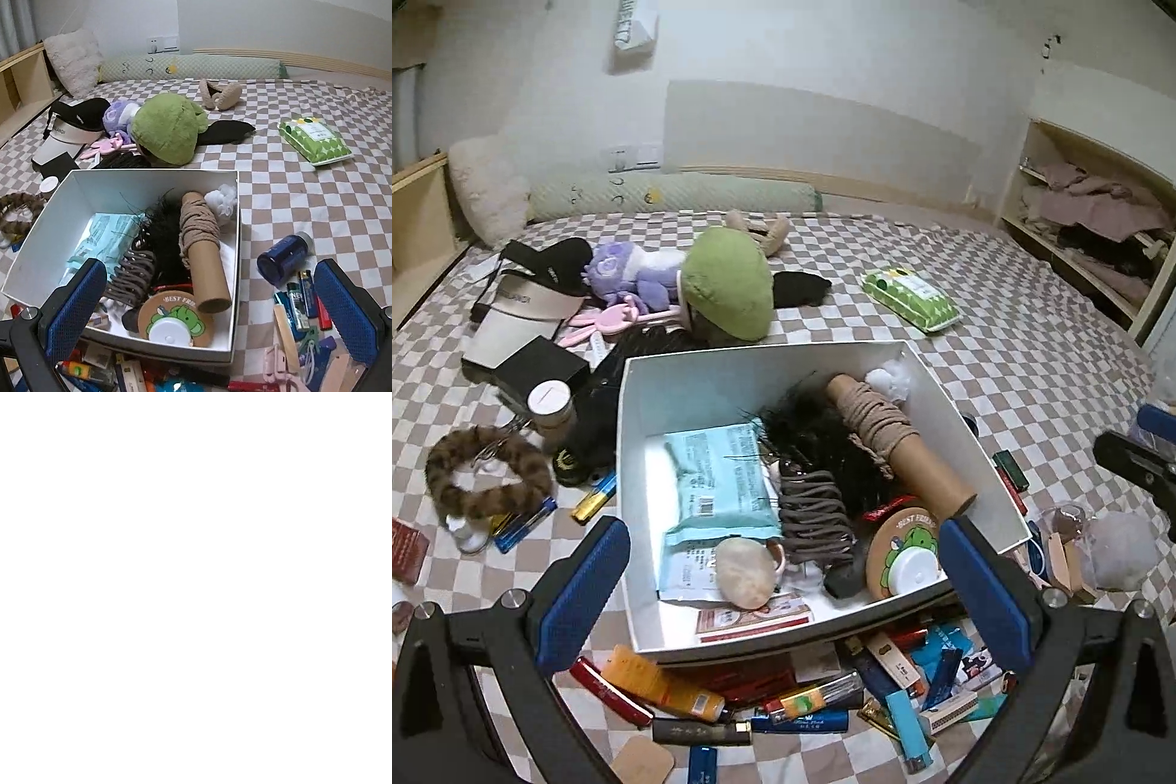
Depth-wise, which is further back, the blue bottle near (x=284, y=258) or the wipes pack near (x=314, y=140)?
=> wipes pack
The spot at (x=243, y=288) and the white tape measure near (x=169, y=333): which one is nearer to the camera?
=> white tape measure near (x=169, y=333)
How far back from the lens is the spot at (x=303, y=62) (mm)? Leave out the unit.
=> 1029
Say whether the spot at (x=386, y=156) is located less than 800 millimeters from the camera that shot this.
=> Yes.
